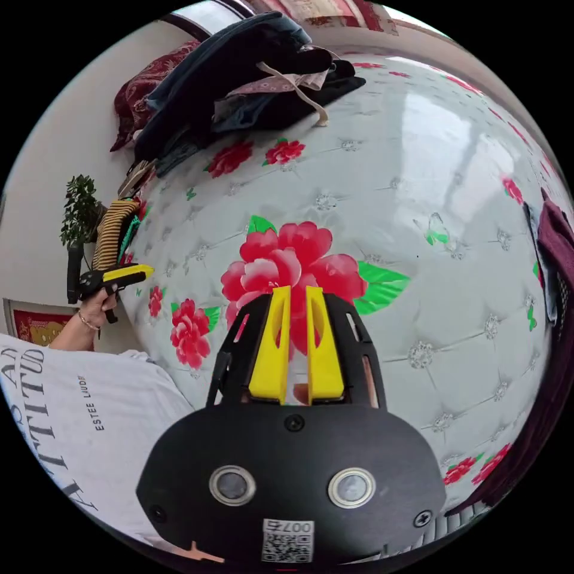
Operator: Give me the range from the camera to the point at (393, 174).
Robot: ~21.1 cm
Operator: Does the point at (366, 286) sit beyond the 30 cm mark from the camera?
Robot: No
Operator: What is the depth value of the point at (363, 290)?
Robot: ~21.2 cm
